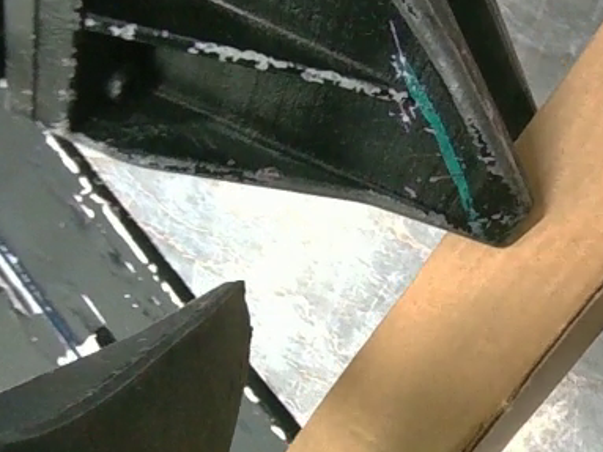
**Which one is closer to the lens, point (197, 92) or point (107, 213), in this image?**
Point (197, 92)

**How far off is point (421, 304) from point (509, 328)?**
1.9 cm

**Point (405, 300) — depth?**
13.9 cm

**So how far away from us is point (547, 243) in this picture?**
12.2 cm

**Compute the depth of point (421, 304) in camera coordinates.**
13.6 cm

**If I drew a straight line from point (197, 92) to point (405, 300), how long would it be?**
5.7 cm

